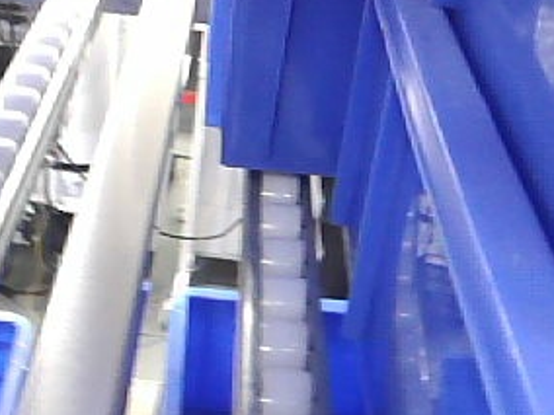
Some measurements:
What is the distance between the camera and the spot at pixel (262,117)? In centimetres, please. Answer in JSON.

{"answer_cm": 55.8}

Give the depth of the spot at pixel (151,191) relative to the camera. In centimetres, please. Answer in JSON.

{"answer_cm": 50.3}

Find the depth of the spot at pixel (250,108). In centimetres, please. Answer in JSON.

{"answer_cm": 55.5}

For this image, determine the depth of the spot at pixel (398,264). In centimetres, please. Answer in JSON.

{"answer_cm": 38.9}

